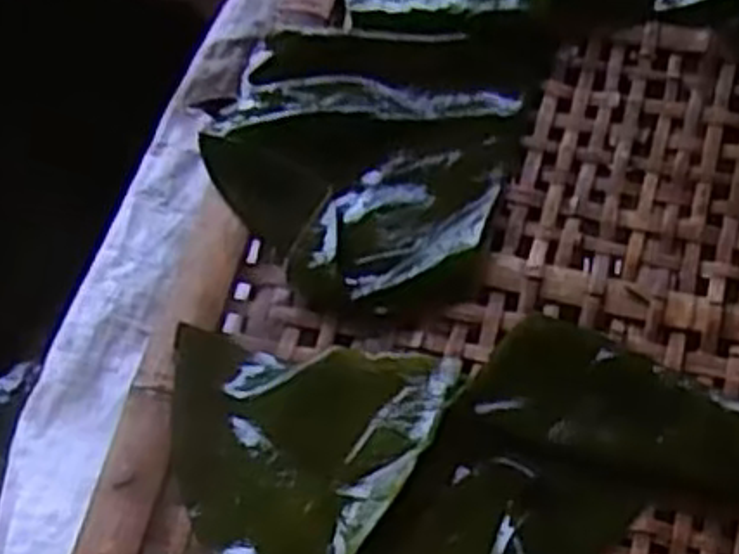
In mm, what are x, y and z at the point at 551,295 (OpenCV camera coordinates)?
(104, 11, 623)

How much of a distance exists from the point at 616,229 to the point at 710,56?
0.133m

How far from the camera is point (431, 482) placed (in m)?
0.568

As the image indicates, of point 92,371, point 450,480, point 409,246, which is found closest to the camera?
point 450,480

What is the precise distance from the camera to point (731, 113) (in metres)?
0.666

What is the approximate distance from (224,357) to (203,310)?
35 millimetres

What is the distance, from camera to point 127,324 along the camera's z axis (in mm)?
768

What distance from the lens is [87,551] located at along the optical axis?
1.890 feet

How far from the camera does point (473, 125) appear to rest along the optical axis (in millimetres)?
686

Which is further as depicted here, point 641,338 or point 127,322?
point 127,322

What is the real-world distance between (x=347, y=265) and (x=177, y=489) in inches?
6.07

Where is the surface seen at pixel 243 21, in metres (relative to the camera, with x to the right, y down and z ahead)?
(-0.092, -0.187, 0.846)

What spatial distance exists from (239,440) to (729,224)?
12.12 inches

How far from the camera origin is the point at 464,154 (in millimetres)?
675

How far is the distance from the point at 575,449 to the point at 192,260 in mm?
244

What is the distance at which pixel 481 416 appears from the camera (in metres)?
0.577

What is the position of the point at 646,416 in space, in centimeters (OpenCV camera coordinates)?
(14.5, 7.3, 56.1)

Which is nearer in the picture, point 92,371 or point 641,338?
point 641,338

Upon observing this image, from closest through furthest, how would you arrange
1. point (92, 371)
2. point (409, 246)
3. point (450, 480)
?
point (450, 480), point (409, 246), point (92, 371)

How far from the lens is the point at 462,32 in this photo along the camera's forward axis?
2.306 ft

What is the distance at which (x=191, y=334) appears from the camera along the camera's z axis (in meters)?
0.621

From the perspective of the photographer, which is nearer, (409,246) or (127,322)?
(409,246)

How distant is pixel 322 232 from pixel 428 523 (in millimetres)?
177
